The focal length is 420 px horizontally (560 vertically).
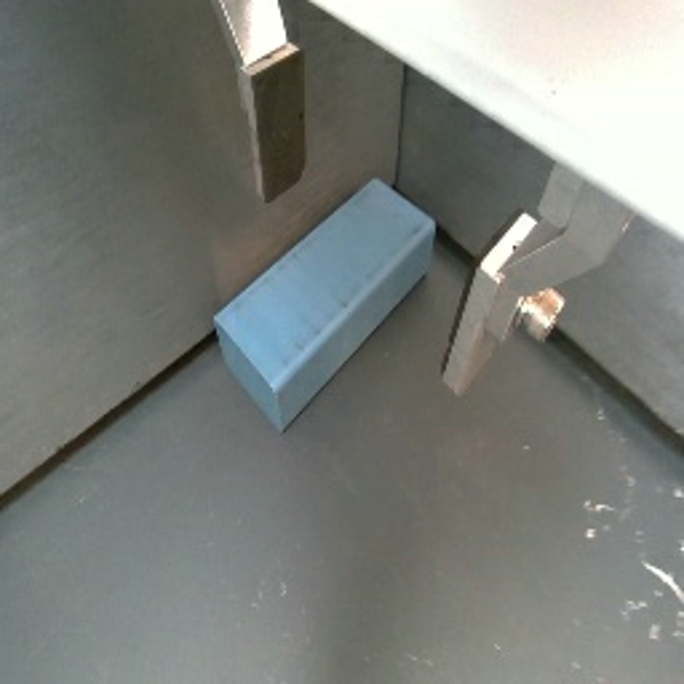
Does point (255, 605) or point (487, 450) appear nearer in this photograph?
point (255, 605)

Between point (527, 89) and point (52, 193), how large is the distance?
0.16 metres

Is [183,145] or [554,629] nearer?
[554,629]

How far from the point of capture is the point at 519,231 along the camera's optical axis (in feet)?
0.35

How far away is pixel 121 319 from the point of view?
17.1cm

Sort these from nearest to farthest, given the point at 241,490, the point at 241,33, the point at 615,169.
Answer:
the point at 615,169, the point at 241,33, the point at 241,490

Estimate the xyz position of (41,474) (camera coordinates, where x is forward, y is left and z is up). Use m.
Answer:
(0.166, 0.117, -0.039)

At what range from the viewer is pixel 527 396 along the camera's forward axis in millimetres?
183

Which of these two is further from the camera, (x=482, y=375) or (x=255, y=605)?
(x=482, y=375)

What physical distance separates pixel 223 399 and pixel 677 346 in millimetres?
186

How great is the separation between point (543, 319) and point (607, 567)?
0.09 m

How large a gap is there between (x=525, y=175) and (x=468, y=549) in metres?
0.13

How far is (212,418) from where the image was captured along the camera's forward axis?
178 mm

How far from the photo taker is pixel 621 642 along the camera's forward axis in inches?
5.44

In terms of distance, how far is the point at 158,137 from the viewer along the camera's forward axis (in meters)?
0.17

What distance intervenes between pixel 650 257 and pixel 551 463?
0.08 m

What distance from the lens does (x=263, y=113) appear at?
14.8 centimetres

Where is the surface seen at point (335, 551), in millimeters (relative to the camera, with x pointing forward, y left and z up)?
(152, 0, -57)

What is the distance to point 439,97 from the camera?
0.23 metres

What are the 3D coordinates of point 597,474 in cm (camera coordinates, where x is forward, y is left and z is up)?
(16.6, -10.5, -3.9)

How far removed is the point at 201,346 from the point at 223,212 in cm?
4.7

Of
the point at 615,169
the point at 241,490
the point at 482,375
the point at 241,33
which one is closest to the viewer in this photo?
the point at 615,169

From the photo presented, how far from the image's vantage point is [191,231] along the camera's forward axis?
0.600ft
